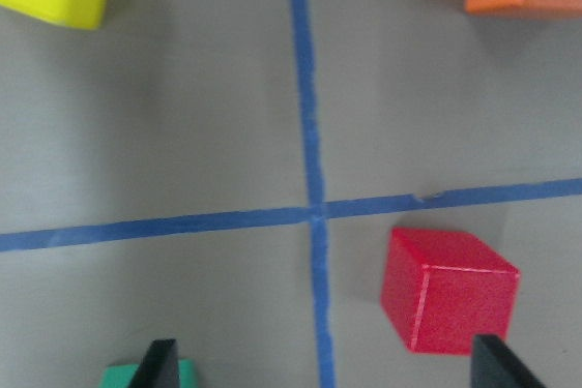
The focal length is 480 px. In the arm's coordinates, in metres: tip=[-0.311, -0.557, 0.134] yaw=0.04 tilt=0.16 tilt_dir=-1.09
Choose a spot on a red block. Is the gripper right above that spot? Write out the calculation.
Red block: at (449, 288)
Spot straight below the gripper: (289, 215)
Offset right in the image ≈ 0.080 m
Offset up in the image ≈ -0.023 m
Image right, in the arm's axes = (cos(yaw), sin(yaw)) = (cos(0.04), sin(0.04)) = (0.999, 0.040)
Image up, in the arm's axes = (-sin(yaw), cos(yaw)) = (-0.040, 0.999)
Move = offset right · image right + offset up · image up = 0.080 · (0.999, 0.040) + (-0.023) · (-0.040, 0.999) = (0.081, -0.020) m
Goal = tip + move = (-0.311, -0.557) + (0.081, -0.020) = (-0.230, -0.577) m
Distance to move = √(0.081² + (-0.020)²) = 0.083 m
Lined up (within 0.02 m)? 0.083 ≥ 0.02, so no
